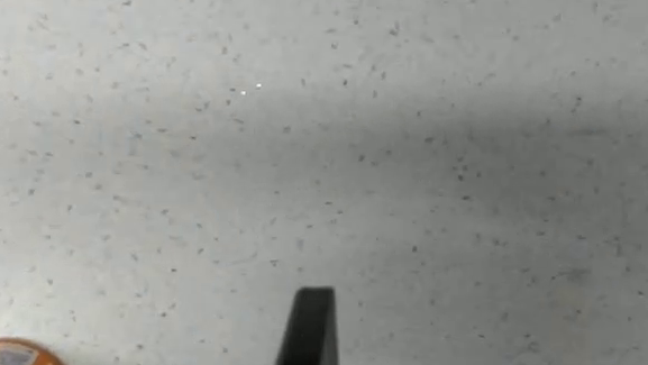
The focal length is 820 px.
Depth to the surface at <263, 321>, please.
38.9 centimeters

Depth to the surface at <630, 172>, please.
37.2 centimeters

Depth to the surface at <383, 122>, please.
36.2 centimeters

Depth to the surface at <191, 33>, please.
34.9 centimeters

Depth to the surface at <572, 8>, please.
34.9 centimeters

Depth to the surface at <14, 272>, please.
37.8 centimeters

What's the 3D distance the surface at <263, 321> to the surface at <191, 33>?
13.6 centimeters

